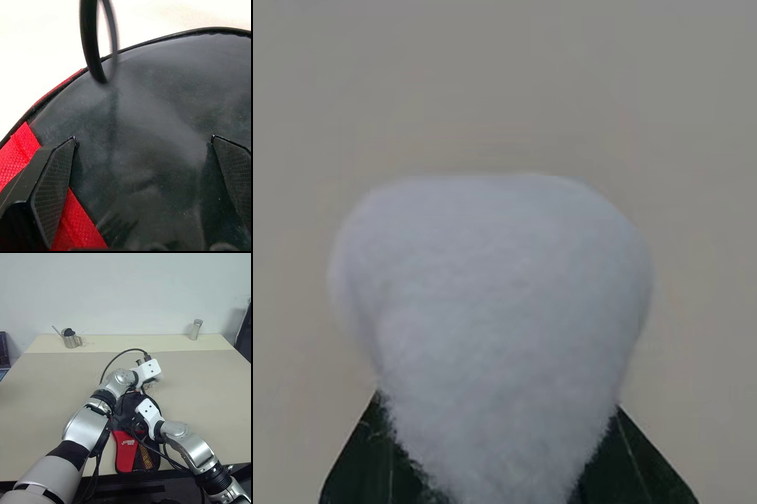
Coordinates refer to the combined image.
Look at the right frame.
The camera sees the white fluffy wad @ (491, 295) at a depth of 7 cm.
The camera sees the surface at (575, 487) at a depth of 6 cm.
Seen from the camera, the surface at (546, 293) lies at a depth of 7 cm.
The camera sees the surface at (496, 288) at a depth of 7 cm.
